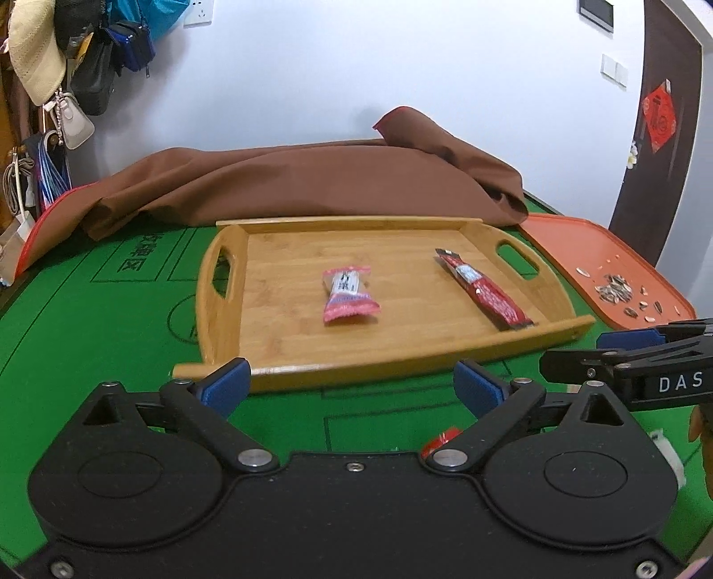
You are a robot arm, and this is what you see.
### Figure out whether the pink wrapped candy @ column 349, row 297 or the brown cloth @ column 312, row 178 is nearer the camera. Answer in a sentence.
The nearer to the camera, of the brown cloth @ column 312, row 178 and the pink wrapped candy @ column 349, row 297, is the pink wrapped candy.

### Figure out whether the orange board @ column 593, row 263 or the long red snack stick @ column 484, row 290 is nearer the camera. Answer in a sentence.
The nearer to the camera, of the long red snack stick @ column 484, row 290 and the orange board @ column 593, row 263, is the long red snack stick.

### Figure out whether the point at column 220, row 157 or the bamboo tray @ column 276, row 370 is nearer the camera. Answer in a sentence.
The nearer to the camera, of the bamboo tray @ column 276, row 370 and the point at column 220, row 157, is the bamboo tray @ column 276, row 370.

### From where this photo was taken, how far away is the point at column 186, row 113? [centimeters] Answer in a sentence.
The point at column 186, row 113 lies at roughly 79.2 cm from the camera.

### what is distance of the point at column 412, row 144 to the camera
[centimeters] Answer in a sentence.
In camera coordinates, the point at column 412, row 144 has a depth of 67.3 cm.

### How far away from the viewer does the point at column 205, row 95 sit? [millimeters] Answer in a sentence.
In camera coordinates, the point at column 205, row 95 has a depth of 774 mm.

